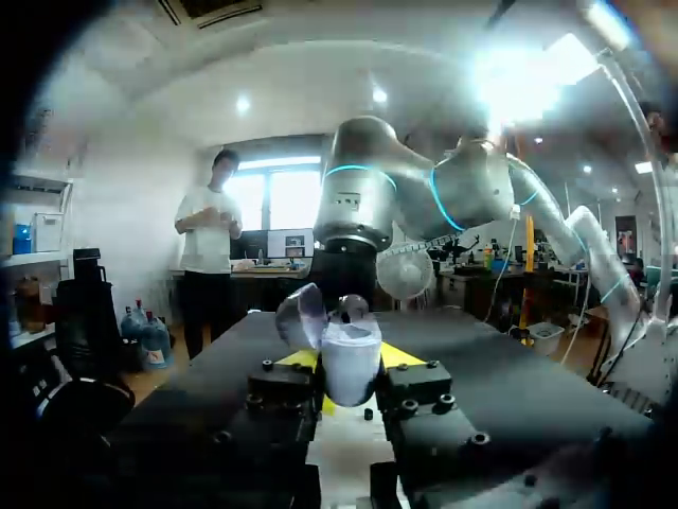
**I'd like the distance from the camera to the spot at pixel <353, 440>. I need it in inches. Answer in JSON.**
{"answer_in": 7.0}

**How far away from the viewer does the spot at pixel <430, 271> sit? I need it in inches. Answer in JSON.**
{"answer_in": 48.0}

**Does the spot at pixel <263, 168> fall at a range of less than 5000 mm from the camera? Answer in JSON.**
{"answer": true}

